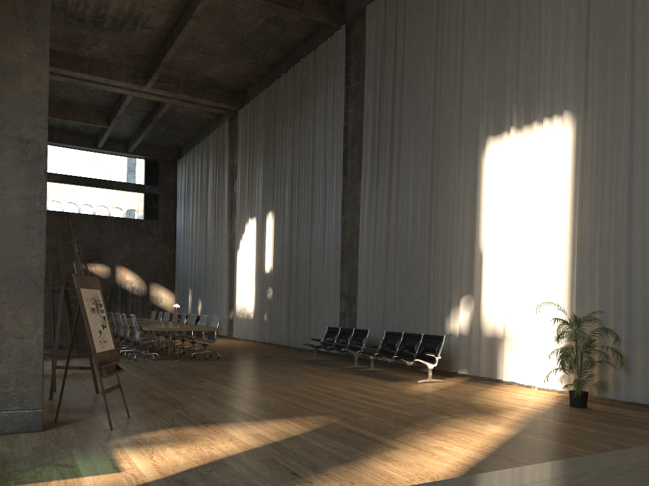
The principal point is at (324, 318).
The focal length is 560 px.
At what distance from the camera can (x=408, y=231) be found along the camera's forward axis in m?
12.1

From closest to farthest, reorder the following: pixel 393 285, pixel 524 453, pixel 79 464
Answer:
pixel 79 464 < pixel 524 453 < pixel 393 285

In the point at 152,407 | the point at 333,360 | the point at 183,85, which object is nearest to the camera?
the point at 152,407

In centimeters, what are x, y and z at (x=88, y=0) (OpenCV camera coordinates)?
(-633, -852, 1494)

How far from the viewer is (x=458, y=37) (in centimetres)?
1085

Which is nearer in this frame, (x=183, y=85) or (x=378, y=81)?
(x=378, y=81)

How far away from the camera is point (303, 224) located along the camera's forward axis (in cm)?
1635

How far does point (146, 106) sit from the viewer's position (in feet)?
74.8

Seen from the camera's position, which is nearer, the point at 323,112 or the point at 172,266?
the point at 323,112

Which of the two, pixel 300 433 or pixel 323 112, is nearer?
pixel 300 433

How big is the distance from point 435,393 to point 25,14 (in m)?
6.84

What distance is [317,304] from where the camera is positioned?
1557 centimetres

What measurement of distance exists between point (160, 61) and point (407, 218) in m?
10.7

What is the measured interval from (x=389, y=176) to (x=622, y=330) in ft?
21.3

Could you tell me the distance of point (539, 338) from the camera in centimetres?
903

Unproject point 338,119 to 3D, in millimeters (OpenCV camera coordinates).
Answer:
(360, -5269, 14730)

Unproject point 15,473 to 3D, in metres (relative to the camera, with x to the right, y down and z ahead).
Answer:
(-2.24, 1.13, 4.04)

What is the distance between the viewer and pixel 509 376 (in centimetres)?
958

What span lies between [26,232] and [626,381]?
25.1 feet

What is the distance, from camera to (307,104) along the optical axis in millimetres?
16296

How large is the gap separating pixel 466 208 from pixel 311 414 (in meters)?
5.82

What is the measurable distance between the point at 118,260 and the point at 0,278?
79.4 ft

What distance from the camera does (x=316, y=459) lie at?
462 centimetres
